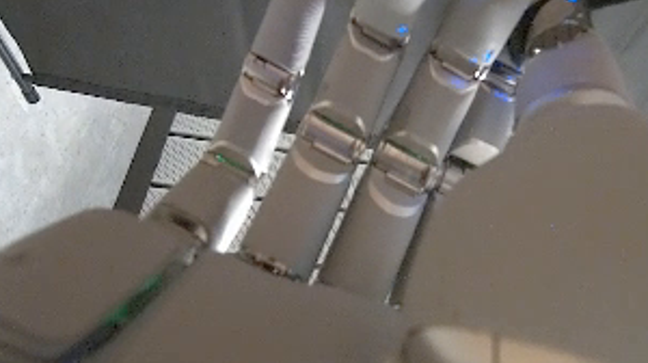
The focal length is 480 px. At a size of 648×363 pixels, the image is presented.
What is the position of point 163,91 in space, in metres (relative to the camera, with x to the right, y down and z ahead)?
(-0.265, -0.140, 0.847)

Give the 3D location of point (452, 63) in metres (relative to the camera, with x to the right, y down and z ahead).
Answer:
(0.030, -0.025, 0.109)

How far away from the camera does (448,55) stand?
10.9cm

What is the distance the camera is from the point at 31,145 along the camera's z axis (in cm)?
107.0

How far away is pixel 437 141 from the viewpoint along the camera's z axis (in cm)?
11.0

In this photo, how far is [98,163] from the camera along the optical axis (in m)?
1.373

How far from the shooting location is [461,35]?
10.6cm

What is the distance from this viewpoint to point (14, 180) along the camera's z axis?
1.033 meters

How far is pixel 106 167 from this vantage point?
56.05 inches

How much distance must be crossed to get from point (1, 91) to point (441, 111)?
3.456 ft

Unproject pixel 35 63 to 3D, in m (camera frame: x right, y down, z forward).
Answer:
(-0.469, -0.181, 0.856)

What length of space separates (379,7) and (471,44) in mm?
23

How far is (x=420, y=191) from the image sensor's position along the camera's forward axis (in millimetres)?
111

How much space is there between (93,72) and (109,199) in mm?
695

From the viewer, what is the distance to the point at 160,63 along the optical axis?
798mm

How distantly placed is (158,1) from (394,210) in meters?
0.689
